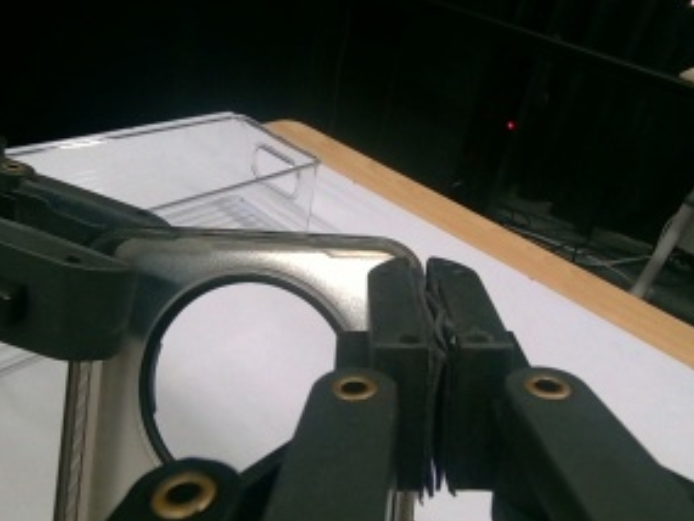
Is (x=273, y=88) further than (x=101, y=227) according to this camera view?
Yes

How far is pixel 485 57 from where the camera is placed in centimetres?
140.8

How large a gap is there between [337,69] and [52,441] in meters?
1.404

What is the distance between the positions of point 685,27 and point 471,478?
196.2 cm

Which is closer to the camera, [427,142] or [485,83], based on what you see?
[485,83]

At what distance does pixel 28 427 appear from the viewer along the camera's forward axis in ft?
0.839

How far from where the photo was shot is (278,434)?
0.274 metres

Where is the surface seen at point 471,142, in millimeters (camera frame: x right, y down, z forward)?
(370, -350, 1559)

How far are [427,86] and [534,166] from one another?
2.375 feet

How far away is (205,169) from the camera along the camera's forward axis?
1.628ft

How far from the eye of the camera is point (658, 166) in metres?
1.797

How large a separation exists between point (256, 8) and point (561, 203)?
1355 millimetres

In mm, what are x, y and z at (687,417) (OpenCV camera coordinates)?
(224, 103, 333)

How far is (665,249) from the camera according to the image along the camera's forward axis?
148.2 cm

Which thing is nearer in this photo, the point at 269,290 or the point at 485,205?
the point at 269,290

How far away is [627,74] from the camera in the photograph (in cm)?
95.7

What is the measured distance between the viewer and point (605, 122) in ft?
5.952

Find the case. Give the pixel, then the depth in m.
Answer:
[210, 176], 0.486 m
